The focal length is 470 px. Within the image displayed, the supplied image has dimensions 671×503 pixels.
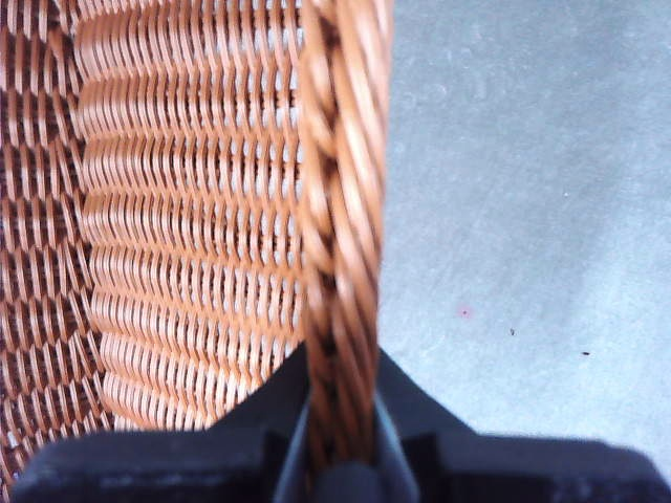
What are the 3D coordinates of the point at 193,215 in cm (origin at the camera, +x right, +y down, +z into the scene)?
(-6.2, -1.4, 19.6)

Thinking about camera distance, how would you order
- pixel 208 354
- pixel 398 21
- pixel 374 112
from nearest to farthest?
pixel 374 112 → pixel 208 354 → pixel 398 21

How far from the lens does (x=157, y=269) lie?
209mm

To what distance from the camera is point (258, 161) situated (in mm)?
177

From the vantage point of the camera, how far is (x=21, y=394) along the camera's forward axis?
0.726 feet

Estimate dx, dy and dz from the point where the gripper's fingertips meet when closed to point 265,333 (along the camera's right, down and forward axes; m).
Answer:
(-0.030, 0.006, 0.047)

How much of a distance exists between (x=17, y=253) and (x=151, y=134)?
8.6cm

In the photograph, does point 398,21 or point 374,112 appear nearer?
point 374,112

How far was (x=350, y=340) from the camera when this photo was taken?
88 mm

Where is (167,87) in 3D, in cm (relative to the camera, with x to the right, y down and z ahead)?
(-7.4, -6.8, 19.8)

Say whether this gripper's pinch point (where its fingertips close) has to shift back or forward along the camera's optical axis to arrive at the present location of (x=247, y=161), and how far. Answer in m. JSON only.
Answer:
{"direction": "forward", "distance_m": 0.045}

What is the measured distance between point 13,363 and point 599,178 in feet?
1.284

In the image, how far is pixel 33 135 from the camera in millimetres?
220

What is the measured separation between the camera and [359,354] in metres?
0.089

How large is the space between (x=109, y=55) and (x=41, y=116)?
0.149 feet

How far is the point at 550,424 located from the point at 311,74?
1.176 feet

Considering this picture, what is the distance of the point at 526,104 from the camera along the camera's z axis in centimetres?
37.4

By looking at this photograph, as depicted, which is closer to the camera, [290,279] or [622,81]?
[290,279]

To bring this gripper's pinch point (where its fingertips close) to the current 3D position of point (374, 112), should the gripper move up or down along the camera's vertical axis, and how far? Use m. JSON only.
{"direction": "up", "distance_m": 0.050}

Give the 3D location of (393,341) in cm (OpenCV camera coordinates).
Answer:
(4.0, 7.4, 38.2)

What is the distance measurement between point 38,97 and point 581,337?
37.6 cm

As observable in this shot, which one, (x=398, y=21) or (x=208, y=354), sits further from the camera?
(x=398, y=21)

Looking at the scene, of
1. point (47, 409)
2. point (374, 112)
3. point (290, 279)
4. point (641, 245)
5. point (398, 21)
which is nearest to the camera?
point (374, 112)

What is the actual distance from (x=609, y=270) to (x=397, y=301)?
160 millimetres

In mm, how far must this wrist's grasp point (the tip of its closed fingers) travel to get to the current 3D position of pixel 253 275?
62

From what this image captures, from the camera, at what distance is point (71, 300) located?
234 mm

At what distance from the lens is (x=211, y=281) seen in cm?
19.4
